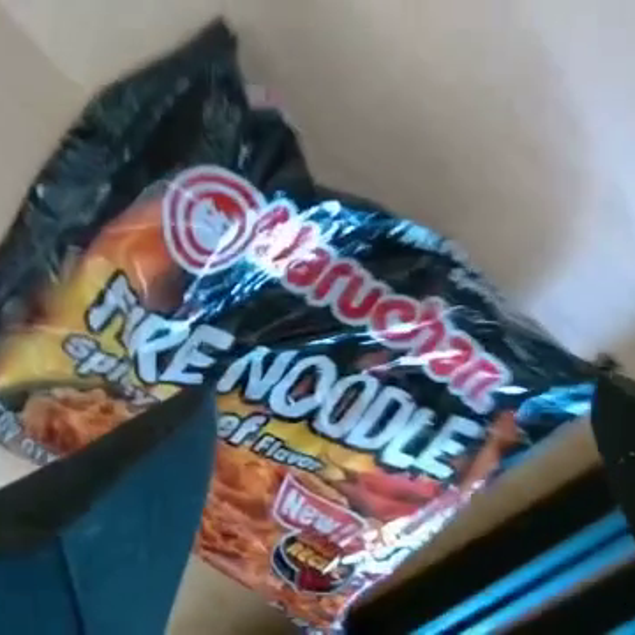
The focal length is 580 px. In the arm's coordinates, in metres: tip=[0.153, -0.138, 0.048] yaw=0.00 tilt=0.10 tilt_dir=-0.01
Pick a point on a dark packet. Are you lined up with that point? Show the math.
Dark packet: at (258, 373)
Spot straight below the gripper: (377, 363)
Offset right in the picture ≈ -0.028 m
Offset up in the picture ≈ -0.003 m
Picture right, in the arm's axes = (cos(yaw), sin(yaw)) = (cos(0.00), sin(0.00)) = (1.000, 0.000)
Picture up, in the arm's axes = (-sin(yaw), cos(yaw)) = (0.000, 1.000)
Move = offset right × picture right + offset up × picture up = -0.028 × (1.000, 0.000) + (-0.003) × (0.000, 1.000) = (-0.028, -0.003) m
Goal = tip + move = (0.153, -0.138) + (-0.028, -0.003) = (0.125, -0.141) m
Distance to move = √((-0.028)² + (-0.003)²) = 0.028 m
Lined up (within 0.02 m)? 0.028 ≥ 0.02, so no
